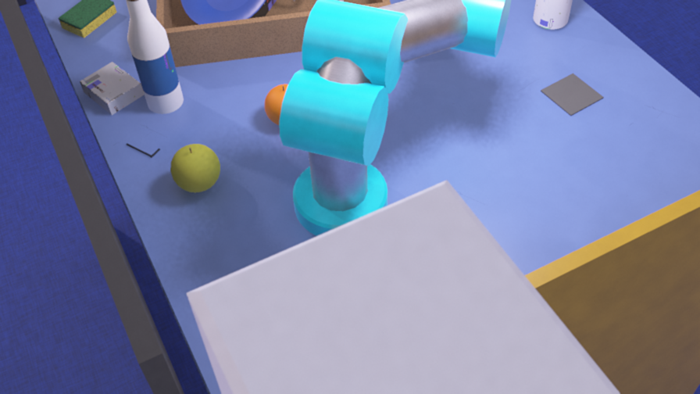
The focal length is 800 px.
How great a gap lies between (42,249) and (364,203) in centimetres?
121.2

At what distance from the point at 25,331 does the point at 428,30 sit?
4.282 feet

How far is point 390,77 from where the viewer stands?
1.043 metres

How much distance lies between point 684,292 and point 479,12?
1.673 ft

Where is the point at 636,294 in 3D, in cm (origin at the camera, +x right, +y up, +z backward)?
(38.7, -13.2, -108.2)

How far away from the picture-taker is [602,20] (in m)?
1.440

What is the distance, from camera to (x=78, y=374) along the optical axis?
181.0 centimetres

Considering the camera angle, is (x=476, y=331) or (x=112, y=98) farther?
(x=112, y=98)

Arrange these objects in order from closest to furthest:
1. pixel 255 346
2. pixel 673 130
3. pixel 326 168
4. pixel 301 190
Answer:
pixel 255 346 → pixel 326 168 → pixel 301 190 → pixel 673 130

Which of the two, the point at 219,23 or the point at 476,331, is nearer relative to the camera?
the point at 476,331

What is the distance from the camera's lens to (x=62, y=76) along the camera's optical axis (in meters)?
2.467

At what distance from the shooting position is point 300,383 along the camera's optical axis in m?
0.236

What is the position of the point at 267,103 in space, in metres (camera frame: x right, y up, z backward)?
(-0.130, 0.147, -1.262)

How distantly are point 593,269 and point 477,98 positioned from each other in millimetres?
454

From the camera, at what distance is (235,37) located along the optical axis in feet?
4.494

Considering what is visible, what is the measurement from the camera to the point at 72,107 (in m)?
2.375

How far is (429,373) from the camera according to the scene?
237mm

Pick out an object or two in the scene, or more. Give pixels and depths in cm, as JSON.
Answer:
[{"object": "sponge", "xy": [87, 16], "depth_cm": 145.9}, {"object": "box", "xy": [112, 87], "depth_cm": 133.0}, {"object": "tile", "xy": [572, 94], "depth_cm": 131.7}]
